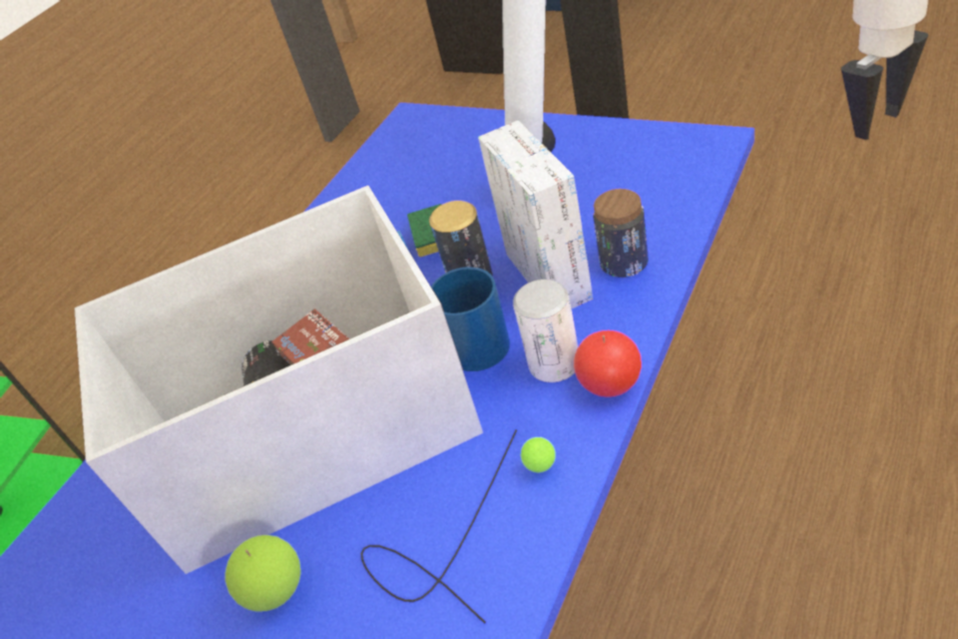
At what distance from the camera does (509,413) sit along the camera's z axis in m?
1.046

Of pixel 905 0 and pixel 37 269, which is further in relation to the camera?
pixel 37 269

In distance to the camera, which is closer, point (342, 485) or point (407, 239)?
point (342, 485)

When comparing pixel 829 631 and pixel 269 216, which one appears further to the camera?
pixel 269 216

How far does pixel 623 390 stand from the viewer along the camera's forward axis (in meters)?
1.002

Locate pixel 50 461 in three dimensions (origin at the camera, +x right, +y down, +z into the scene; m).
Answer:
(-1.228, 0.407, 2.433)

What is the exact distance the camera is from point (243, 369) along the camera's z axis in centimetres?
109.1

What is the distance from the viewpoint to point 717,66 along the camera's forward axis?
126.50 inches

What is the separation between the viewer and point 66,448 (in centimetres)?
247.8

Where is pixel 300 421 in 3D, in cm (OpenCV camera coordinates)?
(-19.0, 10.9, 90.6)

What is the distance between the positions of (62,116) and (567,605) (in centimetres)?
355.9

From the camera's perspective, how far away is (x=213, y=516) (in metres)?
0.940

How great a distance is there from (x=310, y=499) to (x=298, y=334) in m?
0.203

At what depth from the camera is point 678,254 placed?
3.894 ft

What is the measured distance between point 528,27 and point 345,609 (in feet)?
2.414

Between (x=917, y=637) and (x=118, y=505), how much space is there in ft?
4.790

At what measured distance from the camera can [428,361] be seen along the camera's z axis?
3.040 ft
